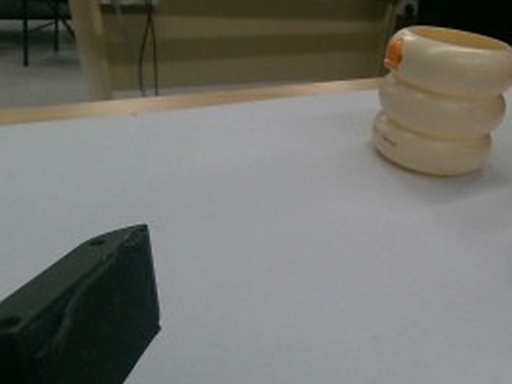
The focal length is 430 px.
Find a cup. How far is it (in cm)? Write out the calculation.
Position in the image: (444, 99)
Opposite edges: (378, 89), (502, 114)
Size in the image = sqrt((502 - 378)^2 + (114 - 89)^2) = 126 px
True size ≈ 9.8 cm
Depth = focal length * true size / size in the image = 430 * 9.8 / 126 = 33.4 cm
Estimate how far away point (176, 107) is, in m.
0.477
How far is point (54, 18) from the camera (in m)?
2.746
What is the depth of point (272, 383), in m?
0.177
